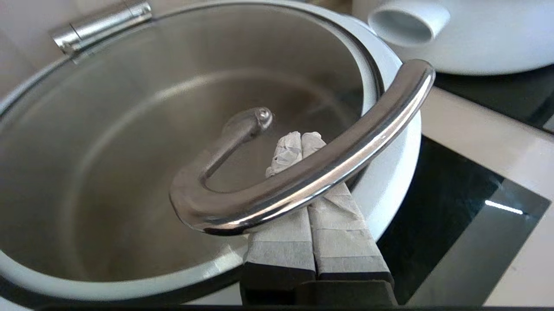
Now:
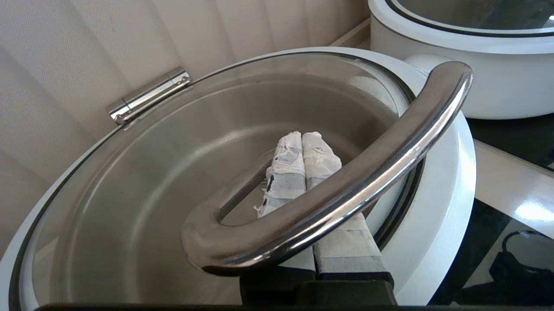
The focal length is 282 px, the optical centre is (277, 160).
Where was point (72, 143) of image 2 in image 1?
[7, 70]
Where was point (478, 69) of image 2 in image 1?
[465, 11]
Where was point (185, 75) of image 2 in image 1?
[146, 6]
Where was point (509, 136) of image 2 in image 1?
[492, 92]
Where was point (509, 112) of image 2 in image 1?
[494, 67]
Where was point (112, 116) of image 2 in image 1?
[57, 42]
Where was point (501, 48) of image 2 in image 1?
out of view
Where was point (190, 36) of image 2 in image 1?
out of view
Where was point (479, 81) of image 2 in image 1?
[466, 27]
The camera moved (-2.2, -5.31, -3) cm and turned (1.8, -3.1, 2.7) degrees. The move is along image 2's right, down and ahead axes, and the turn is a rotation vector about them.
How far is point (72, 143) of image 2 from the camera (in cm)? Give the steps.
In image 1: (7, 70)
Lens distortion: small
With the camera's turn undone = (7, 70) rotated by (-1.8, 3.1, -2.7) degrees = (33, 95)
Shift in y = 95 - 143 = -48 px
Pixels from centre = 95 - 160 = -65 px
Depth = (focal length × move down - pixels from centre × move ahead) / shift = (282 × (-5.31) - (-65) × (-3)) / (-48) = (-1497.42 - 195) / (-48) = -1692.42 / (-48) = 35.3 cm
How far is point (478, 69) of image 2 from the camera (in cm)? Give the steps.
In image 1: (465, 11)
Lens distortion: small
With the camera's turn undone = (465, 11) rotated by (-1.8, 3.1, -2.7) degrees = (477, 8)
Shift in y = 8 - 69 = -61 px
Pixels from centre = 8 - 160 = -152 px
Depth = (focal length × move down - pixels from centre × move ahead) / shift = (282 × (-5.31) - (-152) × (-3)) / (-61) = (-1497.42 - 456) / (-61) = -1953.42 / (-61) = 32.0 cm
